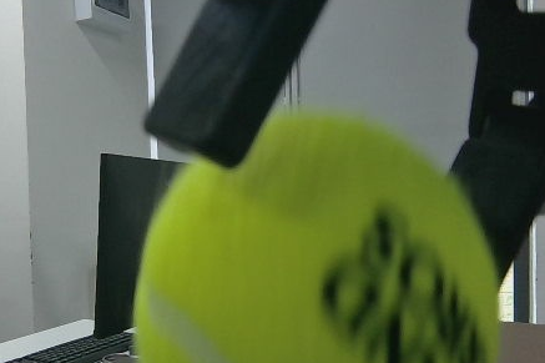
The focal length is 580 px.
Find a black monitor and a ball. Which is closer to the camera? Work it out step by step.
Black monitor: at (134, 183), depth ~ 105.6 cm
Ball: at (316, 291), depth ~ 9.2 cm
Comparison: 9.2 < 105.6
Closer to the camera: ball
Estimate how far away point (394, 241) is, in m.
0.10
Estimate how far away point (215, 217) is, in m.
0.09
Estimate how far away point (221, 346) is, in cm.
9.5
